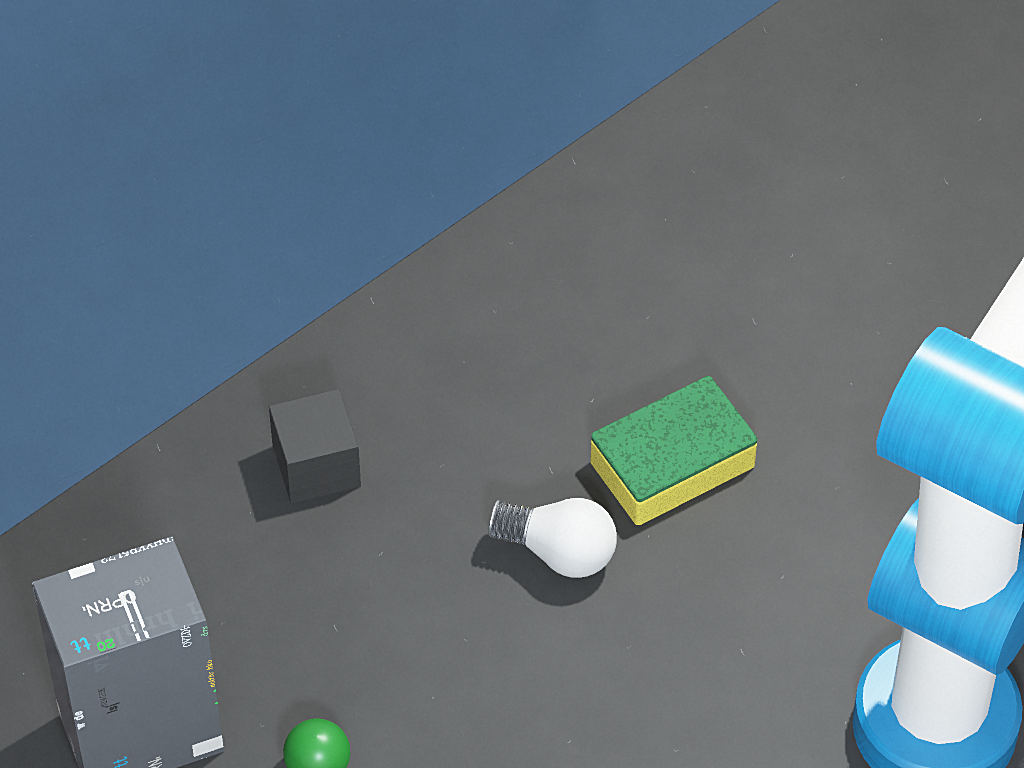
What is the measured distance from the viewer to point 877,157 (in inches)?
101.43

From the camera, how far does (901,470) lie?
7.943 ft

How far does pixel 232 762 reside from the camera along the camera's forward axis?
90.24 inches

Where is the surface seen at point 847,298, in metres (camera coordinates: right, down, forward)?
(0.236, -0.060, 2.504)

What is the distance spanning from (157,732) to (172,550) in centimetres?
13.0

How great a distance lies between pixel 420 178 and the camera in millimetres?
3540

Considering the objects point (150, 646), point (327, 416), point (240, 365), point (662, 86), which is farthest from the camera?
point (240, 365)

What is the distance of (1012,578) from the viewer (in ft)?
6.940

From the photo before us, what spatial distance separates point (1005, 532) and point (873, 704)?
0.266m

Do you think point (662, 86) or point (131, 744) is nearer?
point (131, 744)

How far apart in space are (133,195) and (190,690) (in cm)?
137.2

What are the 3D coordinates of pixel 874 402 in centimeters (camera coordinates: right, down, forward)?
(24.9, 1.3, 245.3)

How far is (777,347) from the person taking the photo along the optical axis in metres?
2.480

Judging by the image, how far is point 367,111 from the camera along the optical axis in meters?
3.589

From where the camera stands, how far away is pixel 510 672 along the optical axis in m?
2.330

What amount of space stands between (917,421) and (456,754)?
1.565 feet
